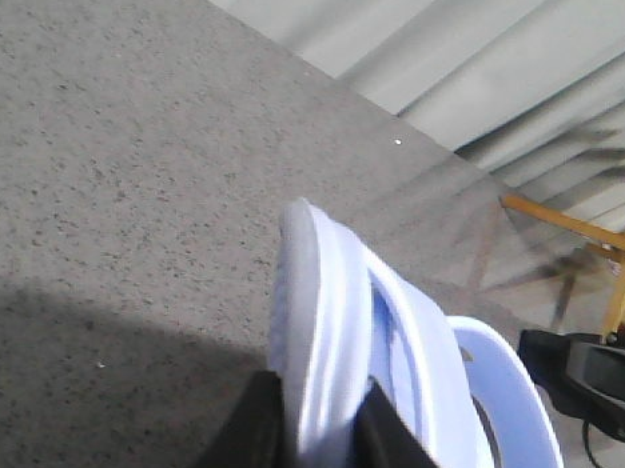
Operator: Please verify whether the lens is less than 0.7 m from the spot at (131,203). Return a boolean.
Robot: true
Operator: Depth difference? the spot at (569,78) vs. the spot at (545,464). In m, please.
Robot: around 0.614 m
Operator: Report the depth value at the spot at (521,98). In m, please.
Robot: around 0.860 m
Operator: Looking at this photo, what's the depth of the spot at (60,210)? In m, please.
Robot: around 0.318 m
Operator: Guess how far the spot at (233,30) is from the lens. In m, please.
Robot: around 0.555 m
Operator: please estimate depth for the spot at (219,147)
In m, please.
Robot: around 0.457 m
